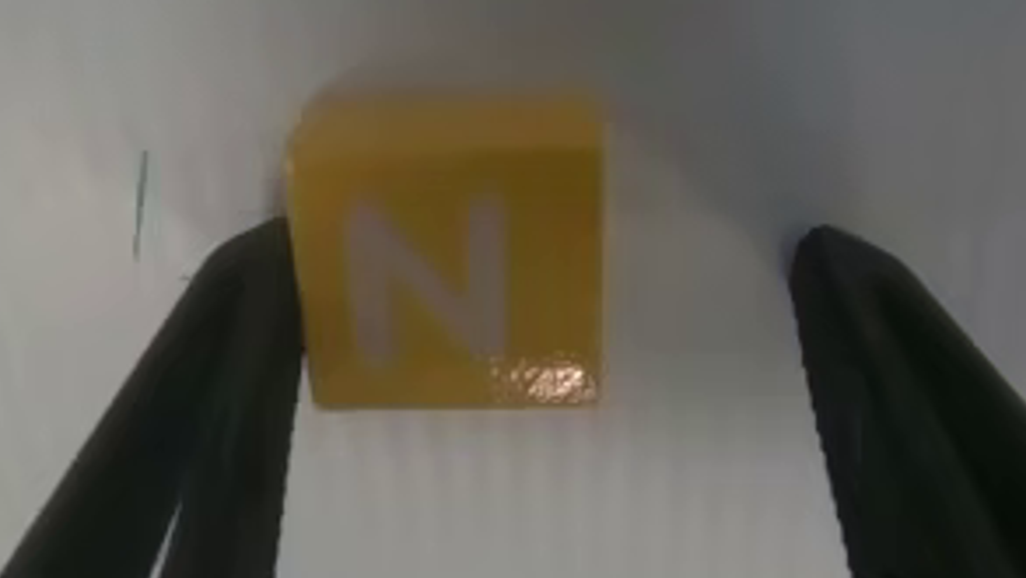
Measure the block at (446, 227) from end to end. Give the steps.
Physical size ≈ 3.4 cm
Opposite edges: (446, 96), (446, 404)
Size in pixels = 404 − 96 = 308 px
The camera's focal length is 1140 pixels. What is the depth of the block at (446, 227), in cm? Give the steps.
Distance = focal length × physical size / size in pixels = 1140 × 3.4 / 308 = 12.6 cm
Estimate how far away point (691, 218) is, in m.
0.121
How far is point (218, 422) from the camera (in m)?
0.105
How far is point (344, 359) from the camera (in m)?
0.126
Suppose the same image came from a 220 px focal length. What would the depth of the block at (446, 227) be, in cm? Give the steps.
Distance = focal length × physical size / size in pixels = 220 × 3.4 / 308 = 2.4 cm
